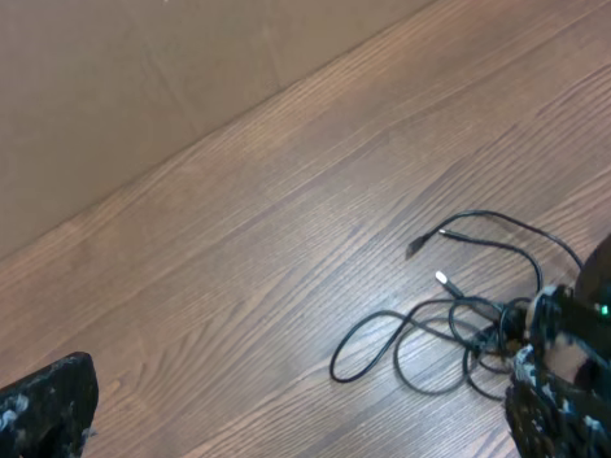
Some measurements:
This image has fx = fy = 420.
The distance from the camera to the spot at 73,345 is 22.0 in.
From where the picture was taken, the spot at 270,275 is about 22.0 in away.
The spot at 273,204 has a depth from the camera of 23.5 in.
Of the spot at 82,101 and the spot at 472,61, the lower depth value goes to the spot at 82,101.
The depth at the spot at 511,161 is 22.4 in.
